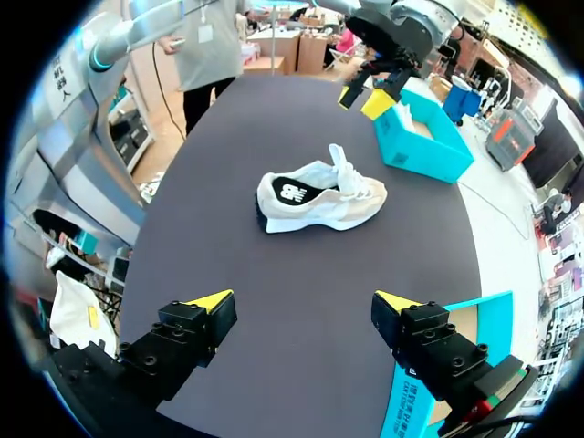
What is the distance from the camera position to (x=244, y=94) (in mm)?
651

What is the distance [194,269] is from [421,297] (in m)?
0.500

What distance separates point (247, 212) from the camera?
416 mm

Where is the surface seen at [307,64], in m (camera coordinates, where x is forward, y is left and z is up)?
(2.265, -0.051, 2.532)

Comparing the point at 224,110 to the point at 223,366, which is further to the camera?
the point at 224,110

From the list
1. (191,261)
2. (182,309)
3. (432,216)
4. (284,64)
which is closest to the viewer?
(182,309)

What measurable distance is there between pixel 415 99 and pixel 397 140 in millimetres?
404

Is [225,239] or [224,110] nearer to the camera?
[225,239]

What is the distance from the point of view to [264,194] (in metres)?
0.322

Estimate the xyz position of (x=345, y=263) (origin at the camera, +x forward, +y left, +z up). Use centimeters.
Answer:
(38.4, -8.4, -8.0)

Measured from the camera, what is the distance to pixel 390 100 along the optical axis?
191 mm

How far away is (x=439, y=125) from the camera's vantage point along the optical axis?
1.881 feet

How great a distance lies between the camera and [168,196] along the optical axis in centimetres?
41.5

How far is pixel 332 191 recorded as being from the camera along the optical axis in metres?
0.319

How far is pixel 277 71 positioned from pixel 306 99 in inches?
63.49

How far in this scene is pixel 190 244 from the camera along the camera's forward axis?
0.370 metres

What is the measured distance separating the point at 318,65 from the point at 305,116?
2.732 metres

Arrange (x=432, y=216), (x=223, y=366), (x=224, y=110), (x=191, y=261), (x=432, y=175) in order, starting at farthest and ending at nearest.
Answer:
(x=224, y=110) > (x=432, y=175) > (x=432, y=216) > (x=191, y=261) > (x=223, y=366)

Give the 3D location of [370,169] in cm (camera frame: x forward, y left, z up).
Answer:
(50.6, -18.7, 15.6)

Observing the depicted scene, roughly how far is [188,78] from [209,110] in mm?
415

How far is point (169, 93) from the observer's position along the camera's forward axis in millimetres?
2107

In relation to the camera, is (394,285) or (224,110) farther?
(224,110)

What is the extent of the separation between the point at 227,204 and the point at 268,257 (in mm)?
161
